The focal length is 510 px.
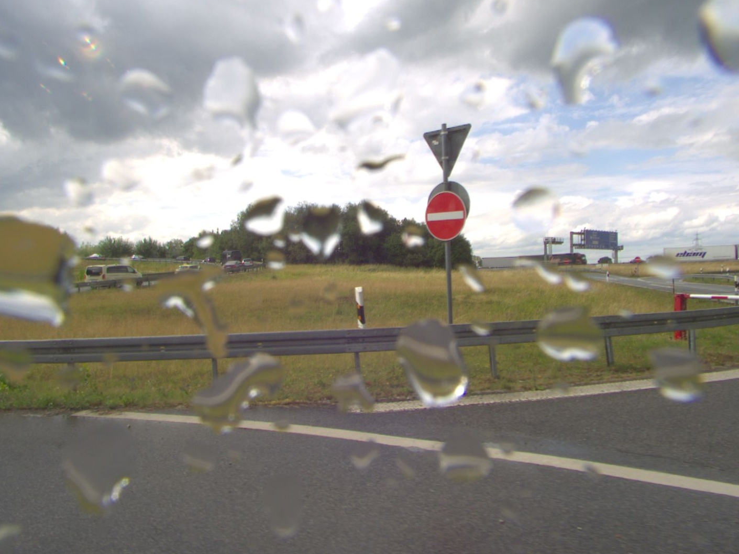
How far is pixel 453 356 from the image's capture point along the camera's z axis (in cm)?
1030

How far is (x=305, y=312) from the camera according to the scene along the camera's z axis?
2696 centimetres

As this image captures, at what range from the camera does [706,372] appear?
25.7ft

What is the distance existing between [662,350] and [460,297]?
19823 mm

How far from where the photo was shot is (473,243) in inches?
317

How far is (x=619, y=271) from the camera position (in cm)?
8311

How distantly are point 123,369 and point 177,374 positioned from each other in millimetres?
1442

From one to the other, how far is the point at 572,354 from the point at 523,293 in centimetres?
2355

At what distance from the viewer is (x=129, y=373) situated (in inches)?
356

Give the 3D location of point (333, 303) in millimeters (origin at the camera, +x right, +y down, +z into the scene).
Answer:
(-2136, 1498, 30290)

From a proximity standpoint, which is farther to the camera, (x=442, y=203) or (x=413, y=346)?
(x=442, y=203)

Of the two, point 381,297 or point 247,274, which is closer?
point 381,297

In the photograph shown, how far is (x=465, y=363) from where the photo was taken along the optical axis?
9.27 metres

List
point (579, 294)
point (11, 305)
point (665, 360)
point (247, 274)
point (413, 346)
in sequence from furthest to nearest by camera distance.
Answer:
point (247, 274) > point (579, 294) > point (11, 305) > point (665, 360) > point (413, 346)

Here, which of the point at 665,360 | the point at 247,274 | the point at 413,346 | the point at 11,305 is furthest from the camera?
the point at 247,274

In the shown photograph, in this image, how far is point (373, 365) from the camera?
31.4 ft

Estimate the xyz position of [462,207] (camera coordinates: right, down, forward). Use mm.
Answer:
(1412, -1027, 8029)

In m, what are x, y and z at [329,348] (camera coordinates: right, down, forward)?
(-0.56, 0.94, 7.01)

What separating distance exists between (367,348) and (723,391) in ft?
14.6

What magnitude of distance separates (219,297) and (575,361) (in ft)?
84.8

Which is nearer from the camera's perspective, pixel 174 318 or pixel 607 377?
pixel 607 377

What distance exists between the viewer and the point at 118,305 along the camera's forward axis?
27.2m

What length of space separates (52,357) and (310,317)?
18.5 meters
